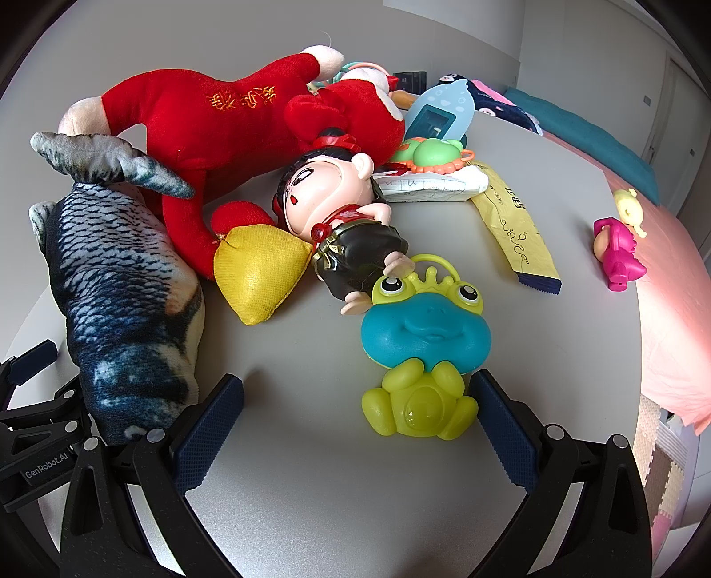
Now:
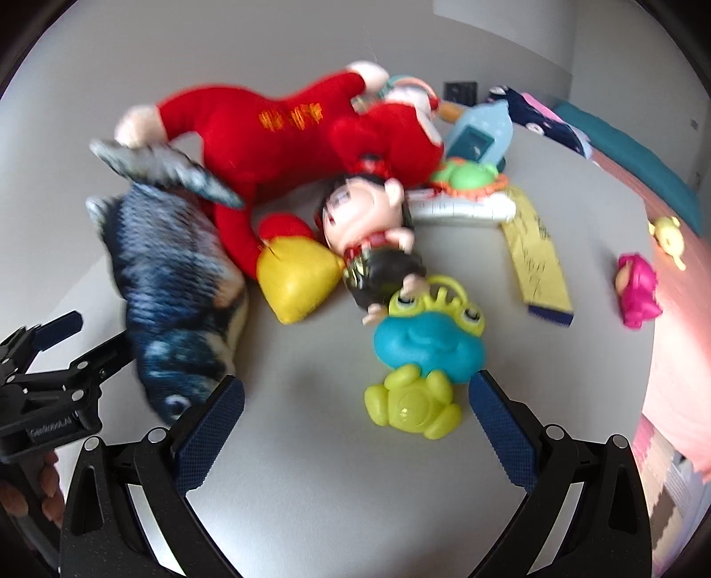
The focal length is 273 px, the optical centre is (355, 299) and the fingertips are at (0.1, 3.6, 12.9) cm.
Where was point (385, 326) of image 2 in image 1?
[372, 316]
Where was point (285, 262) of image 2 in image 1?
[244, 252]
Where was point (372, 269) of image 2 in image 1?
[348, 247]
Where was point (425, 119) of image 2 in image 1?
[385, 96]
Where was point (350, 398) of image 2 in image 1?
[341, 407]
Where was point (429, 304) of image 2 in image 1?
[419, 286]
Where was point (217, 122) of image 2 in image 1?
[164, 106]
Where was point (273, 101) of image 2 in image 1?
[225, 83]
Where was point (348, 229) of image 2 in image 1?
[314, 207]
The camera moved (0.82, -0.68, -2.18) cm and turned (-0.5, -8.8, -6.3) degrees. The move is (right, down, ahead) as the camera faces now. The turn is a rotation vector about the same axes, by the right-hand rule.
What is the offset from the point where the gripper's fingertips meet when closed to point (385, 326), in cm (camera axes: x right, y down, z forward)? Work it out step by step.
In image 1: (372, 316)
Lens distortion: small
Without the rotation = (372, 316) rotated by (0.5, 8.8, 6.3) degrees = (413, 318)
Shift in x = 413 - 385 = 28 px
Pixels from centre = 413 - 355 = 58 px
Depth = (focal length * move right - pixels from centre * move ahead) / shift = (273 * 0.82 - 58 * (-2.18)) / 28 = (223.86 - (-126.44)) / 28 = 350.3 / 28 = 12.5 cm
Right of the camera = (x - centre x) * depth / focal length = (385 - 355) * 12.5 / 273 = 1.4 cm
Down from the camera = (y - centre y) * depth / focal length = (326 - 299) * 12.5 / 273 = 1.2 cm
Offset = (right, down, depth) - fingertips = (1.4, 1.2, 12.5) - (0.1, 3.6, 12.9) = (1.3, -2.4, -0.4) cm
Between the fingers? no
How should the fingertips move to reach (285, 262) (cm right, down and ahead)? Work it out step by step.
In image 1: (244, 252)
Lens distortion: too large to triangulate
Estimated depth ≈ 13.9 cm
Right of the camera ≈ -3.7 cm
Down from the camera ≈ -2.0 cm
Offset = (right, down, depth) - fingertips = (-3.7, -2.0, 13.9) - (0.1, 3.6, 12.9) = (-3.8, -5.6, 1.0) cm
Between the fingers? no
